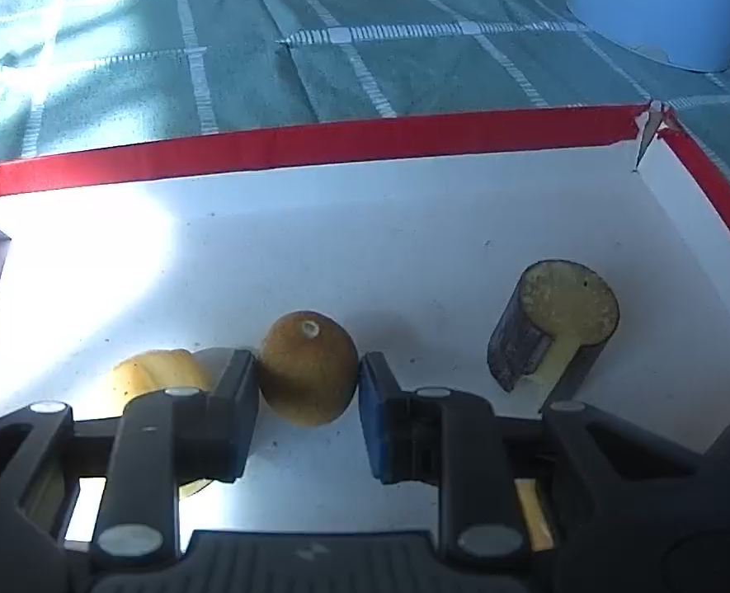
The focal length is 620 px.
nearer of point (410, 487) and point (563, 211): point (410, 487)
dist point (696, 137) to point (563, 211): 5.7 inches
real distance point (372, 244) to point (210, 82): 5.8 inches
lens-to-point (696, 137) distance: 12.6 inches
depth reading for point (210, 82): 12.0 inches
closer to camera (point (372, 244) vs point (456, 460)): point (456, 460)
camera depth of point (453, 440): 3.5 inches
